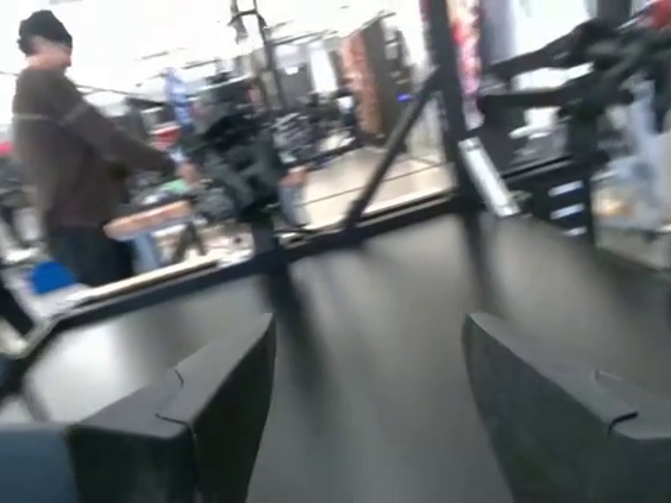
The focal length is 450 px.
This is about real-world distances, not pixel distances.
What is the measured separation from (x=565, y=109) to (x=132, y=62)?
368.5 centimetres

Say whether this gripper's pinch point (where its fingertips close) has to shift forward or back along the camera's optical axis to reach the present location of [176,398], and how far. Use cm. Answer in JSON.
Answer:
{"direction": "back", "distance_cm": 4.6}

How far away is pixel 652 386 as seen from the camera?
1.008ft

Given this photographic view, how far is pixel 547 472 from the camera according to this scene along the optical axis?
2.87 inches

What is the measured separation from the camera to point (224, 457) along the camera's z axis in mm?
68

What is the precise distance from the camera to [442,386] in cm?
36.4

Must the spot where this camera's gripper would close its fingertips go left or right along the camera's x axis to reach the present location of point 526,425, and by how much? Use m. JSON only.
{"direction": "right", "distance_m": 0.024}

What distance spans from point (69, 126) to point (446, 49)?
1.31 metres

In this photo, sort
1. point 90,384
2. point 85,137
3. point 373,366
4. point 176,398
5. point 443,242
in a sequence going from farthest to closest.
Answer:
point 85,137
point 443,242
point 90,384
point 373,366
point 176,398

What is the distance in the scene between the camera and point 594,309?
1.327ft

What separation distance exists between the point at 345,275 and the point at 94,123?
1.30m

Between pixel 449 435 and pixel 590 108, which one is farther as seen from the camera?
pixel 590 108

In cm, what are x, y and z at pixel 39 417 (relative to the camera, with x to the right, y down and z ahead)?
(-32.1, 18.0, 48.3)

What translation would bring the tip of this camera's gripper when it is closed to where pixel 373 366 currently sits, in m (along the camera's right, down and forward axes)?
(0.025, 0.085, 0.302)

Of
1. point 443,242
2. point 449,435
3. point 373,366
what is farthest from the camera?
point 443,242

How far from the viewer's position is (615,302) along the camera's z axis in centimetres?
40.8

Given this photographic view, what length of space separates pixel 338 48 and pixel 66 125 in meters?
2.55

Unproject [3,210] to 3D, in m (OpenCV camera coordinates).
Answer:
(-2.888, -0.358, 3.896)

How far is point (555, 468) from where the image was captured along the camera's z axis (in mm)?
71

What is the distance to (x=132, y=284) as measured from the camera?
81.2 cm

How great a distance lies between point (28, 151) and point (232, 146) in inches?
50.39

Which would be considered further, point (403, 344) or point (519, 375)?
point (403, 344)

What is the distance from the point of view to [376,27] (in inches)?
139.54

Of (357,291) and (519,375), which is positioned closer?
(519,375)

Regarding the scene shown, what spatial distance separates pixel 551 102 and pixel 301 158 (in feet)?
1.63

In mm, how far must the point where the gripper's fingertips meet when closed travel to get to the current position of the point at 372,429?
257

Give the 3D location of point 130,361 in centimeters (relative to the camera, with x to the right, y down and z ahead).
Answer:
(-25.2, 13.5, 55.2)
